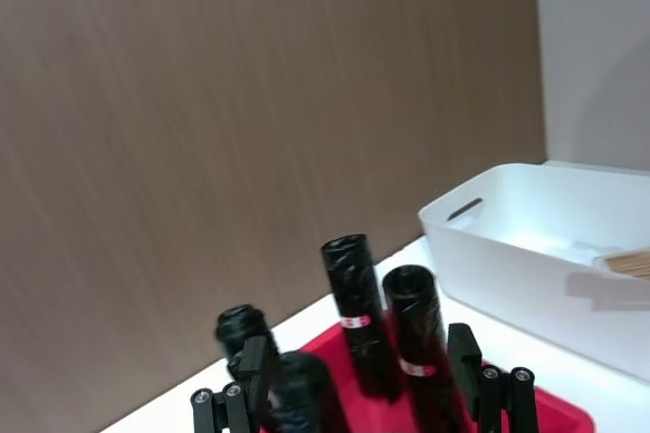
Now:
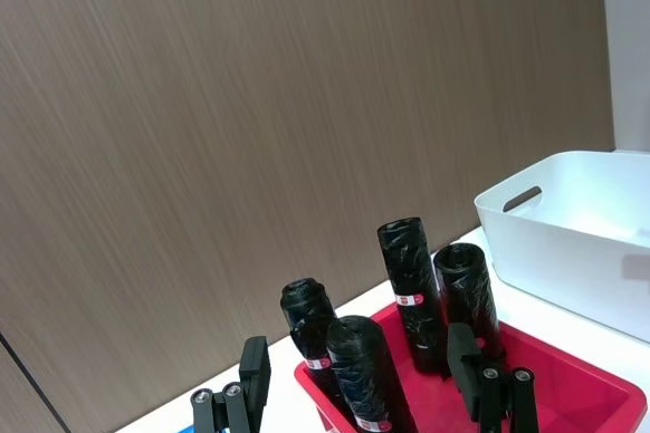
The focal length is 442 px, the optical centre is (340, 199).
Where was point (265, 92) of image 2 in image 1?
[199, 95]
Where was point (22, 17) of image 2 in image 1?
out of view
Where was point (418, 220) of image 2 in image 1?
[363, 237]
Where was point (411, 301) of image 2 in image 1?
[357, 323]
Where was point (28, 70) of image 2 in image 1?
out of view
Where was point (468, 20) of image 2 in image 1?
[413, 28]
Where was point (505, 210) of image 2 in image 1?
[448, 221]
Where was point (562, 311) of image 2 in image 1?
[505, 326]
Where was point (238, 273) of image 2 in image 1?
[168, 293]
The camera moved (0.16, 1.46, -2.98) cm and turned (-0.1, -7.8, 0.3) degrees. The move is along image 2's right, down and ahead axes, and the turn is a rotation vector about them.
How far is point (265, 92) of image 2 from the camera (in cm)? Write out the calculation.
Match in image 1: (199, 95)
Lens distortion: small
With the camera's turn undone = (199, 95) rotated by (0.1, 7.8, -0.3) degrees = (262, 98)
Shift in y = 98 − 92 = 6 px, too small to triangulate
Depth ≈ 53.3 cm
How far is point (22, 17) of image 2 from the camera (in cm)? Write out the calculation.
Match in image 1: out of view, so can't triangulate
Depth ≈ 41.6 cm
